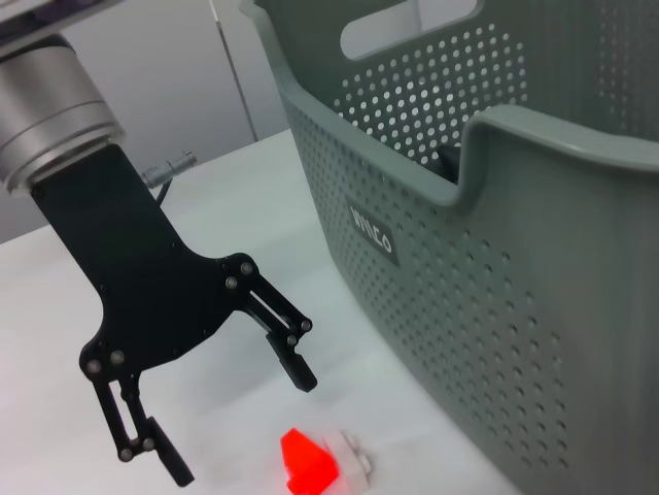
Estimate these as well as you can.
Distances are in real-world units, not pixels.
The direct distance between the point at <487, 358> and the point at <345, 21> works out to 0.275 m.
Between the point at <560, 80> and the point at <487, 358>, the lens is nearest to the point at <487, 358>.
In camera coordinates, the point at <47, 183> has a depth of 0.268 m.
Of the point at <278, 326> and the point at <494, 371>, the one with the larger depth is the point at <278, 326>.
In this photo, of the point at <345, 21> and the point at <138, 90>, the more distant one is the point at <138, 90>.
